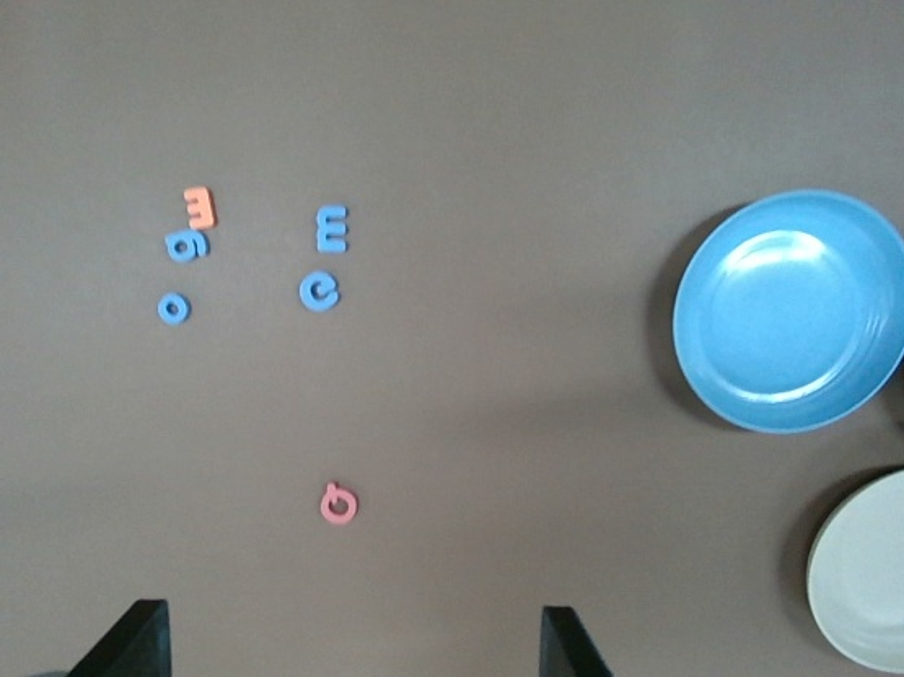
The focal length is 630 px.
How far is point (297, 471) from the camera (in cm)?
57.2
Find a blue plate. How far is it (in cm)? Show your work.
Location: (794, 297)
Edges: (793, 192), (793, 432)
Size in pixels = 432 − 192 = 240 px
Actual size ≈ 19.7 cm
Distance = focal length × actual size ÷ size in pixels = 630 × 19.7 ÷ 240 = 51.7 cm
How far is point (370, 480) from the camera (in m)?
0.57
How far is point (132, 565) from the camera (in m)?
0.59
